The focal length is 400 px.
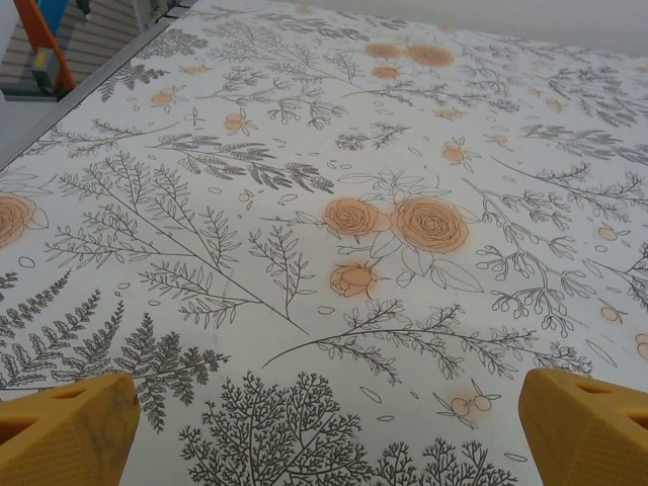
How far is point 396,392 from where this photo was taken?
0.150m

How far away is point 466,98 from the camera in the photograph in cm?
29.6

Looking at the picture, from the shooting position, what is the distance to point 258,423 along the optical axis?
0.139 meters

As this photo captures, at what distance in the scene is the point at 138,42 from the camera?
14.33 inches

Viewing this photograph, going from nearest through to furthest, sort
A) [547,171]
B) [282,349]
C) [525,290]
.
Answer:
[282,349]
[525,290]
[547,171]

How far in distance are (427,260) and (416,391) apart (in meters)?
0.066

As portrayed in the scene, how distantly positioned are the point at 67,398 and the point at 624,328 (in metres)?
0.209

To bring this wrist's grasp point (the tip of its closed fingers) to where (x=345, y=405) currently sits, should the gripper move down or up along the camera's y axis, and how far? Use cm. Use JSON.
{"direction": "down", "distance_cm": 2.5}

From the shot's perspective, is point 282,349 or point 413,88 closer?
point 282,349

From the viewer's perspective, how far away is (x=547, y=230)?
21.1 centimetres

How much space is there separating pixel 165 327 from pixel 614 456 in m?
0.146

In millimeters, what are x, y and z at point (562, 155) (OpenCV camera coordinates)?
(158, -57, 257)

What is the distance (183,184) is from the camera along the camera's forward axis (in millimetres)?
216

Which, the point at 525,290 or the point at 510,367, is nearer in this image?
the point at 510,367

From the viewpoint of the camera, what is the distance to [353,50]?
0.337 m

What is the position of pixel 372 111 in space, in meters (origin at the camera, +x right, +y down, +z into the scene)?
(0.036, -0.091, 0.275)

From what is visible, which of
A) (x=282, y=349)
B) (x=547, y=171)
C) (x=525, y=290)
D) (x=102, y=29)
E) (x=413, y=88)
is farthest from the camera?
(x=102, y=29)

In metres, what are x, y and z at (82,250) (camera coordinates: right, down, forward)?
(-0.110, 0.003, 0.183)

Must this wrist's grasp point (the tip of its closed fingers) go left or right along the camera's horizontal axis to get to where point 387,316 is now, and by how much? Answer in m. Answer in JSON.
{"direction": "right", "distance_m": 0.027}

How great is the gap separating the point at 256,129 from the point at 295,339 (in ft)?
0.486

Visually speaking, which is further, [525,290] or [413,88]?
[413,88]

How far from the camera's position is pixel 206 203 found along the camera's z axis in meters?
0.208

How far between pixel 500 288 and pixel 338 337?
81mm

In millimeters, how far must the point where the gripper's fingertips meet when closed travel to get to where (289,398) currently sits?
58

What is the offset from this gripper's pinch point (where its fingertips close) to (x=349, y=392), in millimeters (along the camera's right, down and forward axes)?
(9, 21, 55)

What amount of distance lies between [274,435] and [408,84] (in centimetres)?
26.6

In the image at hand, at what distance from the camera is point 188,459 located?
0.428 feet
